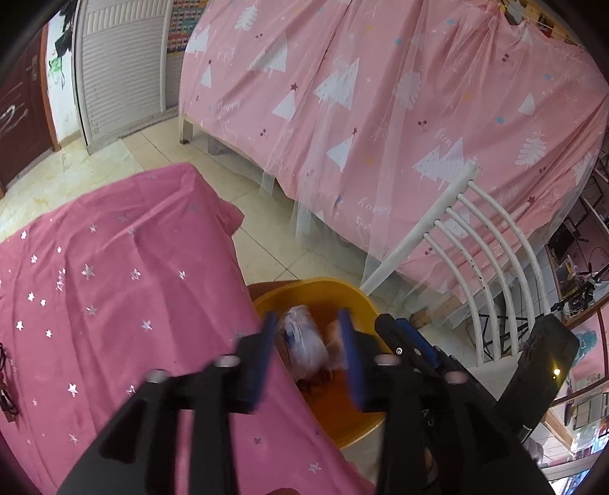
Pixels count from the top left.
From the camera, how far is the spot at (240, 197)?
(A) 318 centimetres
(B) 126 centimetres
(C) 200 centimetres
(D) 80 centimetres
B
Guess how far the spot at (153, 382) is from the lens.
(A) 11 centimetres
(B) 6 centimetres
B
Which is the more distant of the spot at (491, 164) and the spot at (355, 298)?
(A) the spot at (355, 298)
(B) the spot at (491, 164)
B
